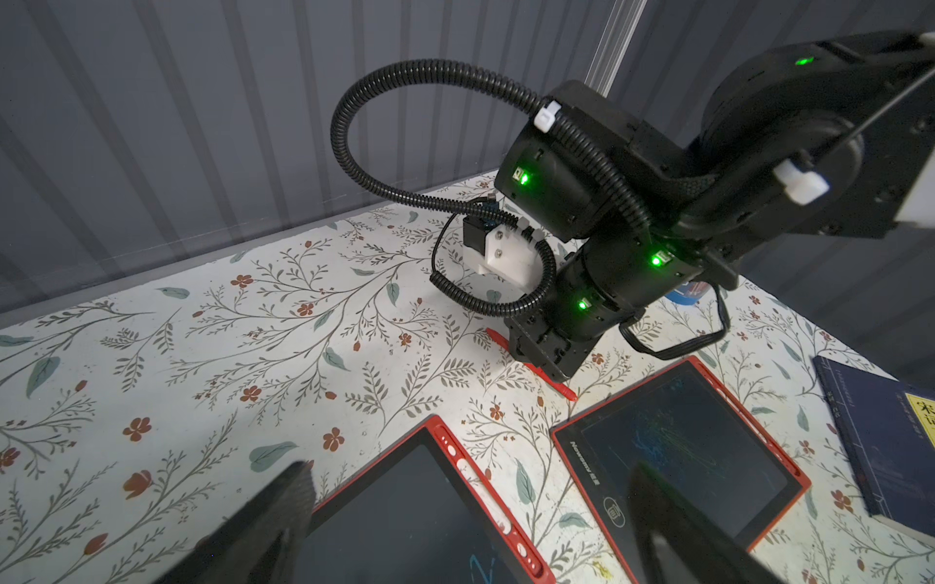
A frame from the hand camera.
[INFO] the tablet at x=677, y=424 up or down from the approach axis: down
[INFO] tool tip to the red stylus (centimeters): 25.7
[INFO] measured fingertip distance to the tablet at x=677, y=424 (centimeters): 32.3
